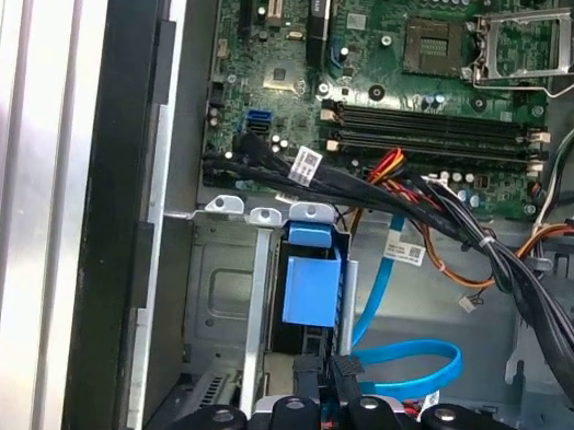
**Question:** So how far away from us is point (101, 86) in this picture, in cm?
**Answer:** approx. 15.7 centimetres

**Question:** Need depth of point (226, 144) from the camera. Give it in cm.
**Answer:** approx. 31.3 centimetres

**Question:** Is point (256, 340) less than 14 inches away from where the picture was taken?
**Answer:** yes

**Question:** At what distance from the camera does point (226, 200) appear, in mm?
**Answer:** approx. 172 millimetres

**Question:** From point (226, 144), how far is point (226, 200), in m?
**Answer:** approx. 0.150 metres

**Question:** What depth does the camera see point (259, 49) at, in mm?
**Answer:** approx. 314 millimetres

